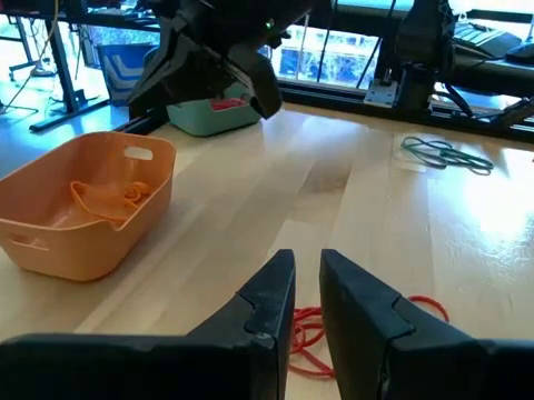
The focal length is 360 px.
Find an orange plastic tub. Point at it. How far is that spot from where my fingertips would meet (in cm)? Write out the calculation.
Where the fingertips would meet: at (303, 266), depth ≈ 11.0 cm
Orange plastic tub: at (62, 243), depth ≈ 23.7 cm
Forward = object depth − fingertip depth = 23.7 − 11.0 = 12.7 cm
Right of the fingertips ≈ -14.7 cm
Down from the fingertips ≈ 0.8 cm
Distance = √(forward² + right² + down²) = √(12.7² + (-14.7)² + 0.8²) = 19.4 cm
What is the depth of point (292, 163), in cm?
45.6
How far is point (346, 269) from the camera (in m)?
0.091
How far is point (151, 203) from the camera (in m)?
0.306
